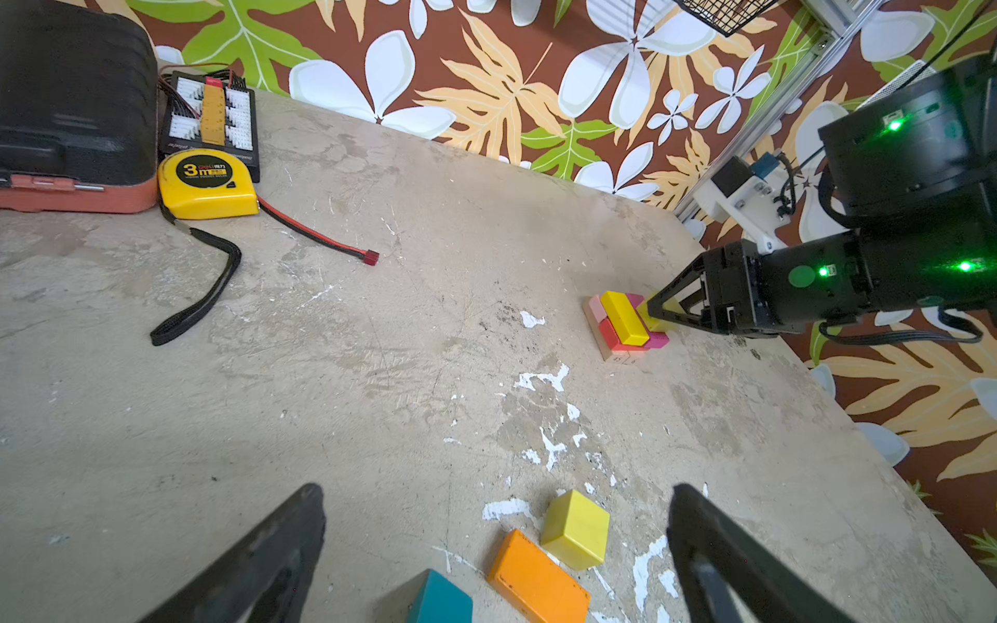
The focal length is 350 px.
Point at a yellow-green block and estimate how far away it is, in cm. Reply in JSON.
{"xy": [576, 524], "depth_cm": 21.8}
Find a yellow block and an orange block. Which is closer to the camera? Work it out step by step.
Yellow block: at (624, 319), depth ≈ 36.3 cm
Orange block: at (527, 578), depth ≈ 20.2 cm
Compare the depths: 20.2 < 36.3
Closer: orange block
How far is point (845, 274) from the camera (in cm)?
23.6
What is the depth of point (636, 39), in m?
0.55
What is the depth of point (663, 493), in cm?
30.0
